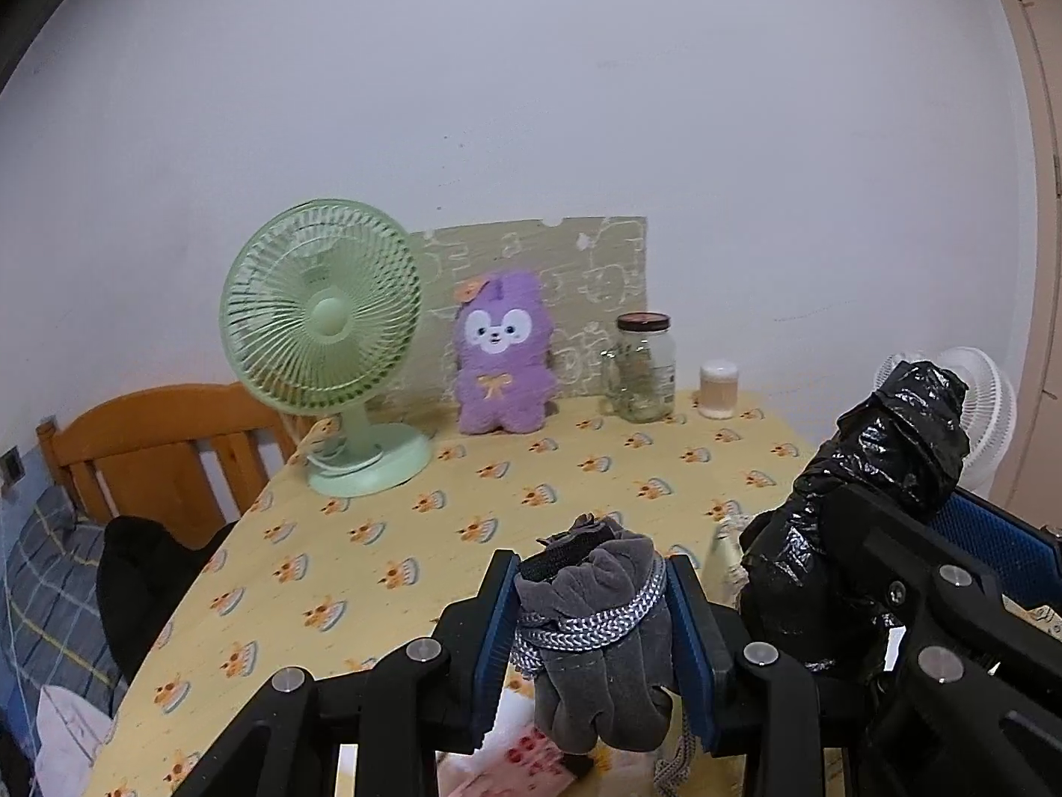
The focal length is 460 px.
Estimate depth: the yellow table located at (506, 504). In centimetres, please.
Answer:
46.6
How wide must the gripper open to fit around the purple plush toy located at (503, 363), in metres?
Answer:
0.130
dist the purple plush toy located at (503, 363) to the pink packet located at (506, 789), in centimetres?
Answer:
49.9
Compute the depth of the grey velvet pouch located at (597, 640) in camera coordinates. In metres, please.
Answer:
0.093
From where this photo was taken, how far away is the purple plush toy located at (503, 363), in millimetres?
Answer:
592
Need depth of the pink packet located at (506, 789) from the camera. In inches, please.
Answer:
7.4
